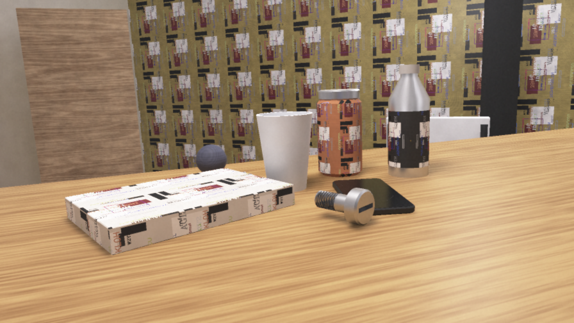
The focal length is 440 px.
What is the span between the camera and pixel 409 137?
645 millimetres

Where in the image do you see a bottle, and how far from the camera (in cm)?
(409, 125), 64.2 cm

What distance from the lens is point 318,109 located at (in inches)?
26.70

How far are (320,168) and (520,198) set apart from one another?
0.937 feet

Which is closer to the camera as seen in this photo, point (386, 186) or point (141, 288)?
point (141, 288)

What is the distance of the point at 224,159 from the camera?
0.722 meters

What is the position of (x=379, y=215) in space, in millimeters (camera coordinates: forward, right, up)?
(485, 103, -60)

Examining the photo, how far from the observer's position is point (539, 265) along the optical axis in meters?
0.344

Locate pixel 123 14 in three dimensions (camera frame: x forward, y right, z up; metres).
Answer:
(2.442, -0.918, 0.824)

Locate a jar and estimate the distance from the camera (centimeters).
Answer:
(339, 132), 66.2 centimeters

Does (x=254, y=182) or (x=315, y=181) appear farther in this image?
(x=315, y=181)

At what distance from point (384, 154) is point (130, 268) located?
0.597 meters

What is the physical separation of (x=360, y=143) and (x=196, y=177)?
25.8 centimetres

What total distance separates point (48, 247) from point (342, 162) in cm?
40.9

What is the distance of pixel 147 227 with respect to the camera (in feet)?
1.374

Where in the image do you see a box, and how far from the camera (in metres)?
(174, 207), 0.456 metres

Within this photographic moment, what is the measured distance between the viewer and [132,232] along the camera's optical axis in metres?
0.411

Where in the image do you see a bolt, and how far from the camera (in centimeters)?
[348,204], 44.2 centimeters

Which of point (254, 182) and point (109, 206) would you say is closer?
point (109, 206)

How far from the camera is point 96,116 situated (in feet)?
8.128

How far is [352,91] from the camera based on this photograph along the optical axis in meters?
0.658
